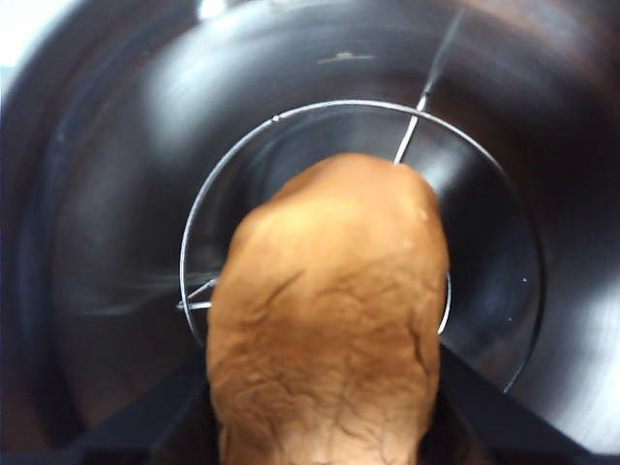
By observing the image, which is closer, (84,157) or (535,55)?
(535,55)

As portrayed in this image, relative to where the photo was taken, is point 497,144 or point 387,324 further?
point 497,144

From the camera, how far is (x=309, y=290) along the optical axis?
76mm

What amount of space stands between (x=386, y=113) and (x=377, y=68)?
14 millimetres

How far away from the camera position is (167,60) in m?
0.122

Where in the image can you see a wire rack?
(484, 252)

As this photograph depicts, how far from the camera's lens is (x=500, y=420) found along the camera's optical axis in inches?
2.92

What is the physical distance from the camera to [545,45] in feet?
0.351

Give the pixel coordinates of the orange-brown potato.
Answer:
[329, 321]

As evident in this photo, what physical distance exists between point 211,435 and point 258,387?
2.2cm

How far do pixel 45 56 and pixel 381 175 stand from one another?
9.5cm

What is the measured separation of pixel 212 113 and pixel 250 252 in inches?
2.63

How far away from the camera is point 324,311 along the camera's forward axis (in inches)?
2.98

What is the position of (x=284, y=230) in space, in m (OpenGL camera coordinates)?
(-0.006, 0.000, -0.078)

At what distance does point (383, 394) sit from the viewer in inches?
3.05

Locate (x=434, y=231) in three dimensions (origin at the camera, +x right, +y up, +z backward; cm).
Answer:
(2.5, 0.0, -9.2)

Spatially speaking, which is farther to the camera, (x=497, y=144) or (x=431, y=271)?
(x=497, y=144)

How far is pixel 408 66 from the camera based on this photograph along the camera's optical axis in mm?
116

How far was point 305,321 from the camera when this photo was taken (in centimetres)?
7.6
